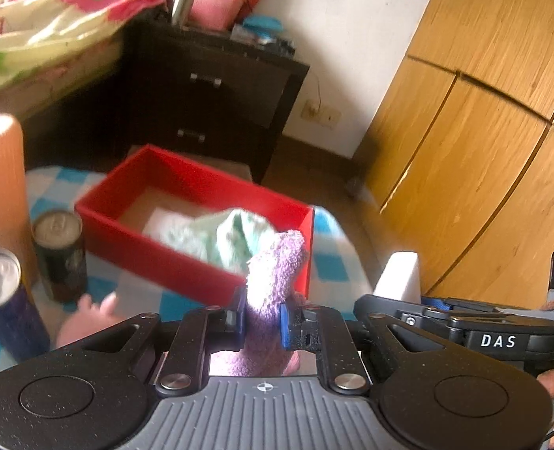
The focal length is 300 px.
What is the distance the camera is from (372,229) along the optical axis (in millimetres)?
1090

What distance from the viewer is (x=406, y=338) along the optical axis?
0.081 m

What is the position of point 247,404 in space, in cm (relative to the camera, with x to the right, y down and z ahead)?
(-0.6, 3.8, 5.4)

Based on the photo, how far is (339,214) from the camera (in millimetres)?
1161

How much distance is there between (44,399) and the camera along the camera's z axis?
0.135 feet

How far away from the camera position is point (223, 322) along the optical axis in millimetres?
96

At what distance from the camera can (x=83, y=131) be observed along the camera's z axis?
0.624 metres

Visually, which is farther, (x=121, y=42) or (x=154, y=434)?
(x=121, y=42)

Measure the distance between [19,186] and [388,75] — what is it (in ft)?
4.398

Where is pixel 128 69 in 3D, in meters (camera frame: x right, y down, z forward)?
(-0.438, -0.468, 0.712)

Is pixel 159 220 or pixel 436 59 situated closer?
pixel 159 220

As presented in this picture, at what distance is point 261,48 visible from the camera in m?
0.729

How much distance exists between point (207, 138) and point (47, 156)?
50.2 cm

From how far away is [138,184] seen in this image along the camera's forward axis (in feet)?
1.379

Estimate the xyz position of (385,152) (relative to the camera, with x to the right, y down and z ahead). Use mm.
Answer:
(436, -290, 1106)

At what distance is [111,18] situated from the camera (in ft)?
1.718

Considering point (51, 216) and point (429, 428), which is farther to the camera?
point (51, 216)

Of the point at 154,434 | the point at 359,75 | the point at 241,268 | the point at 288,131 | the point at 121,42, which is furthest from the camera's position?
the point at 288,131

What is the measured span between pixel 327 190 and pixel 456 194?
2.069 feet

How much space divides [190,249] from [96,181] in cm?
21.7

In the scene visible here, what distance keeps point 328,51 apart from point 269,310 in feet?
4.075

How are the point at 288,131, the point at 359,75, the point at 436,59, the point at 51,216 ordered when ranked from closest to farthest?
1. the point at 51,216
2. the point at 436,59
3. the point at 359,75
4. the point at 288,131

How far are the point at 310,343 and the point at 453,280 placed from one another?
2.389 feet
